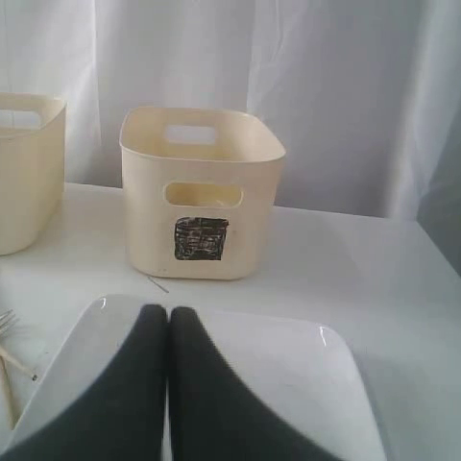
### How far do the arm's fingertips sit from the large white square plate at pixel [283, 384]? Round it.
About 31 cm straight-line.

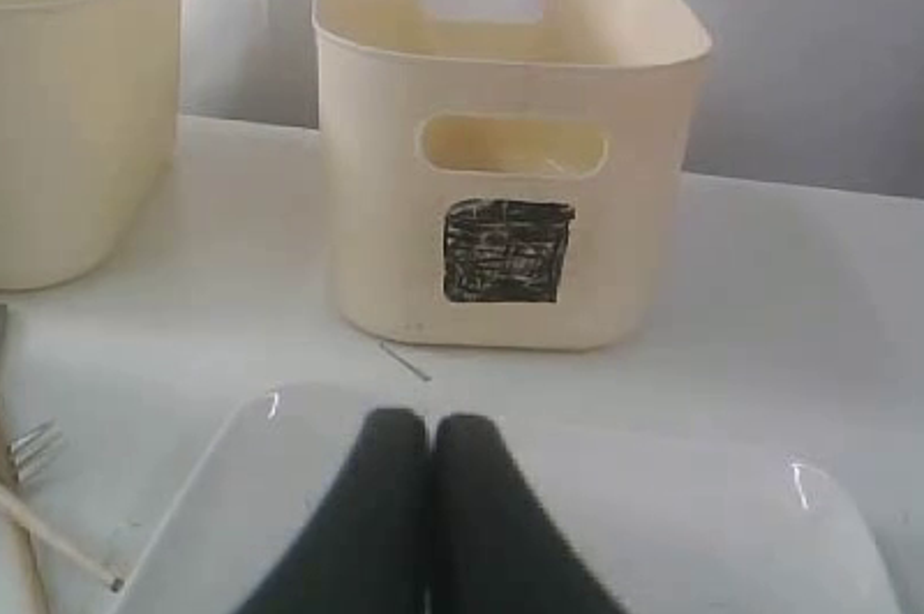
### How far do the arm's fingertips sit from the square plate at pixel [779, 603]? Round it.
About 32 cm straight-line.

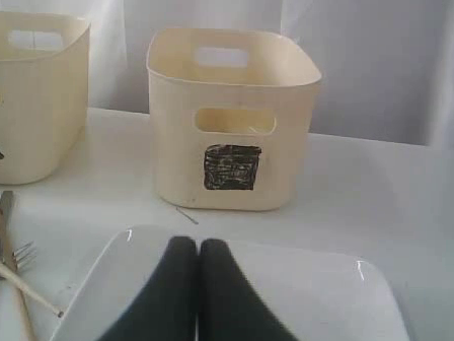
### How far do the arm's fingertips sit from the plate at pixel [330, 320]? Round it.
About 32 cm straight-line.

